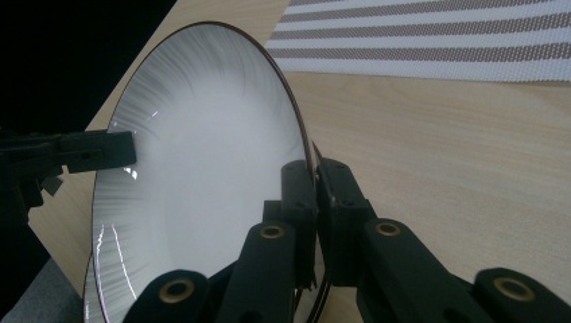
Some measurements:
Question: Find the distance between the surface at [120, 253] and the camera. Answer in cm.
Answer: Approximately 18.7 centimeters

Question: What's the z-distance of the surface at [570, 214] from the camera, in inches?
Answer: Approximately 5.2 inches

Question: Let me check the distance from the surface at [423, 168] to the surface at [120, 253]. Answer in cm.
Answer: Approximately 19.5 centimeters

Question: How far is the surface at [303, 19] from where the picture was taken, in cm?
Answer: Approximately 28.3 centimeters

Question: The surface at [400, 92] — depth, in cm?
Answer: Approximately 19.9 centimeters

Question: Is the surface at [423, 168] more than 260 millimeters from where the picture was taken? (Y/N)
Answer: N

